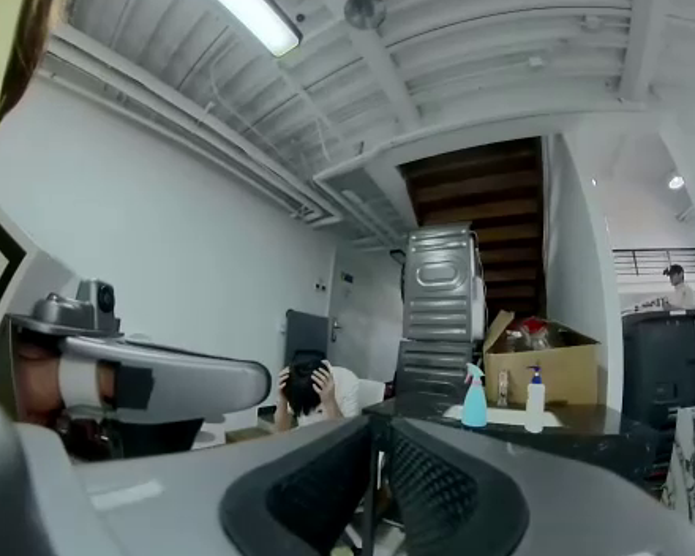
**At what distance from the camera does the point at 283,225 appear? Tell me briefly.**
About 2.72 m from the camera.

**closer one? the point at 484,304 / the point at 196,266
Answer in a sentence.**
That's the point at 484,304.

**How far off is the point at 389,319 from whoever took this picture? Tell me briefly.**
Somewhere near 4.41 m.

**Find the depth of the point at 262,430. Tell me briefly.**
Maybe 1.97 m.

**Estimate the camera's range to the point at 261,128. Answer in a sentence.**
I'd say 2.03 m.

**In this photo, does the point at 207,285 lie less than 4 m from the point the shot was taken from? Reply YES or NO.**
YES

